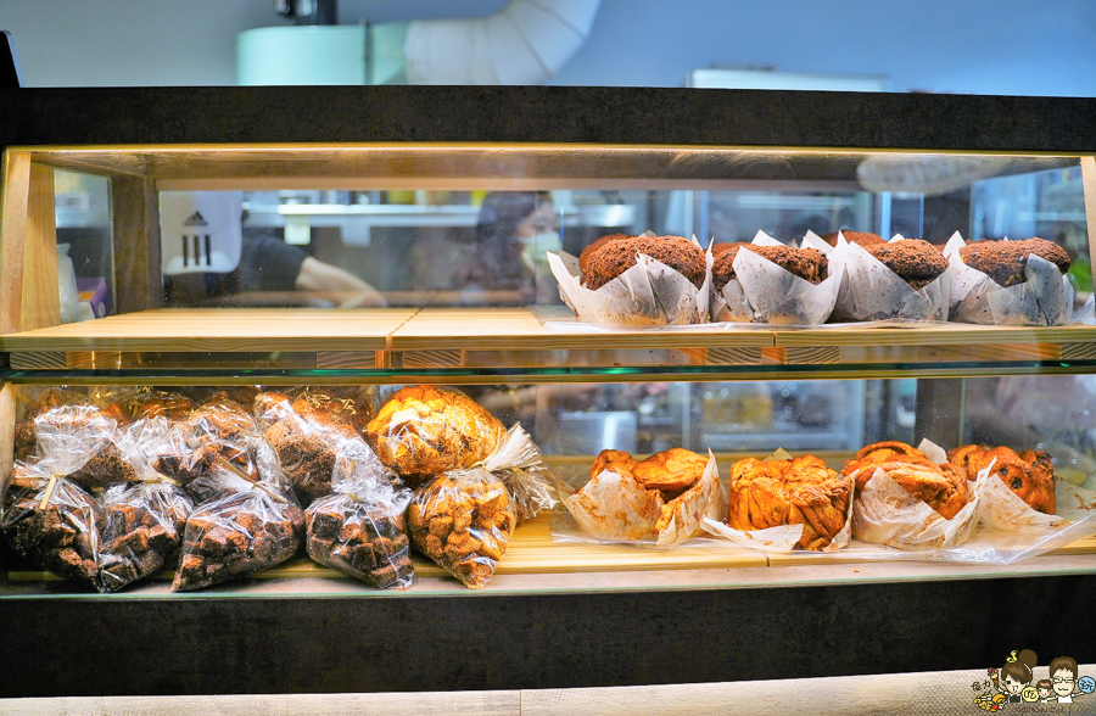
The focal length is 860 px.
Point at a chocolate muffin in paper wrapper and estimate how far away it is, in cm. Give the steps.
Position in the image: (636, 294)
Edges: (559, 287), (709, 298)
Size in pixels = √((709 − 559)² + (298 − 287)²) = 150 px
Physical size ≈ 12.8 cm
Distance from the camera = focal length × physical size ÷ size in pixels = 860 × 12.8 ÷ 150 = 73.4 cm
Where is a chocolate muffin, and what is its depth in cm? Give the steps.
Position in the image: (652, 249)
Edges: (587, 263), (703, 255)
Size in pixels = √((703 − 587)² + (263 − 255)²) = 116 px
Physical size ≈ 10.0 cm
Distance from the camera = focal length × physical size ÷ size in pixels = 860 × 10.0 ÷ 116 = 74.1 cm
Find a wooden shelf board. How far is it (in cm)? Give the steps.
Position in the image: (542, 337)
Edges: (400, 330), (769, 341)
Size in pixels = √((769 − 400)² + (341 − 330)²) = 369 px
Physical size ≈ 30.0 cm
Distance from the camera = focal length × physical size ÷ size in pixels = 860 × 30.0 ÷ 369 = 69.9 cm
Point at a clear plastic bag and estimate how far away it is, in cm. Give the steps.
Position in the image: (432, 432)
Edges: (368, 432), (504, 430)
Size in pixels = √((504 − 368)² + (432 − 430)²) = 136 px
Physical size ≈ 11.9 cm
Distance from the camera = focal length × physical size ÷ size in pixels = 860 × 11.9 ÷ 136 = 75.2 cm
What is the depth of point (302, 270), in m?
0.889
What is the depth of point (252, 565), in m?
0.702
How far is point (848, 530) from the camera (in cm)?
75.6
